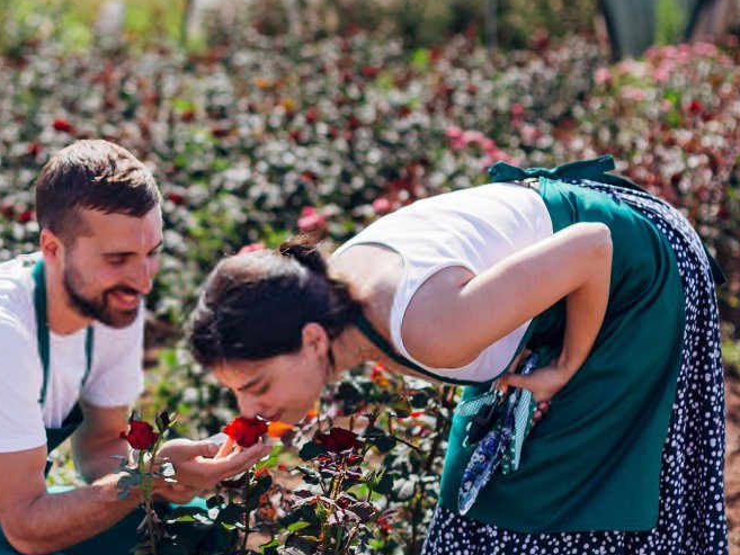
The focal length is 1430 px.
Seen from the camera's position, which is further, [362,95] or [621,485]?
[362,95]

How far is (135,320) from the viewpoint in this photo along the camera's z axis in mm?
2577

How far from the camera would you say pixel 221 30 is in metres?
10.5

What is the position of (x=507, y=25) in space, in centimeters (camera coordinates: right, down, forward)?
(104, -193, 1127)

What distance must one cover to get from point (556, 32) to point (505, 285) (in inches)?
353

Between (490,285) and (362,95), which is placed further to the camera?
(362,95)

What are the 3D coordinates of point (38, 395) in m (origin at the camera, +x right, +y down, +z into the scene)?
(-0.56, 0.20, 2.37)

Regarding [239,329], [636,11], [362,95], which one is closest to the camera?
[239,329]

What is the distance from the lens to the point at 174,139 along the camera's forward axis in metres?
5.70

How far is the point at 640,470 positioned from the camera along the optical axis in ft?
7.78

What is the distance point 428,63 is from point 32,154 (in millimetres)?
3806

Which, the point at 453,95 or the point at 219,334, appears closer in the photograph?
the point at 219,334

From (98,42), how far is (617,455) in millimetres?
6443

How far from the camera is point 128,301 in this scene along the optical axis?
245 centimetres

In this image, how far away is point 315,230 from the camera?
117 inches

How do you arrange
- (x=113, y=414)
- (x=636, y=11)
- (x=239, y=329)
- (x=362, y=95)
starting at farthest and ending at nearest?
(x=636, y=11)
(x=362, y=95)
(x=113, y=414)
(x=239, y=329)

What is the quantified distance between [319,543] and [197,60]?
572cm

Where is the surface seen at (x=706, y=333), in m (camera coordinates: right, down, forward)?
(0.56, 0.10, 2.50)

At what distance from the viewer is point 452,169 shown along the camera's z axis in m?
5.09

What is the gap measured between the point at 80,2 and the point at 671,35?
7153 millimetres

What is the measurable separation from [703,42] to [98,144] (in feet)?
29.6

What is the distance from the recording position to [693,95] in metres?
6.46

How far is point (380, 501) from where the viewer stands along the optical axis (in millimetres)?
2526
